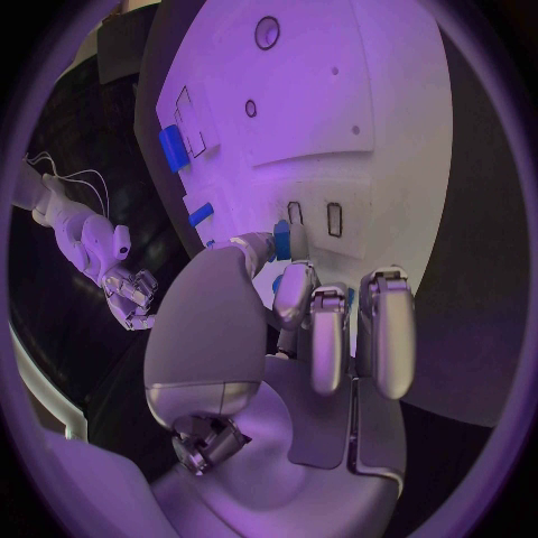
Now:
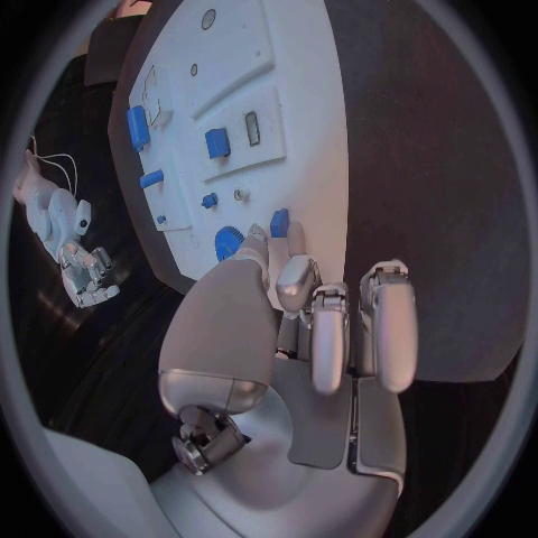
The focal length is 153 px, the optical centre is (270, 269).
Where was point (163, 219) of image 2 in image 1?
[211, 242]
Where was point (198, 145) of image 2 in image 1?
[260, 200]
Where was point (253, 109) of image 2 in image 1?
[339, 201]
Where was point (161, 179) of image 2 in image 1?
[211, 213]
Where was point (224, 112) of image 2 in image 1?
[299, 184]
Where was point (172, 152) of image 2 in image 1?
[222, 189]
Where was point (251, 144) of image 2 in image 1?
[330, 232]
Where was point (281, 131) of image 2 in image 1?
[366, 234]
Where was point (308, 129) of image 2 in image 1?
[394, 241]
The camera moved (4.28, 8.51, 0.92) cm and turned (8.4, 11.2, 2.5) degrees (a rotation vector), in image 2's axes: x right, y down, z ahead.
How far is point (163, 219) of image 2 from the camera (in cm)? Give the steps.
Same point in image 1: (211, 242)
Lens distortion: too large to triangulate
Depth by eye ~ 24.4 cm
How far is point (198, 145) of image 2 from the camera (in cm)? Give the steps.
Same point in image 1: (260, 200)
Lens distortion: too large to triangulate
Depth by eye ~ 14.7 cm
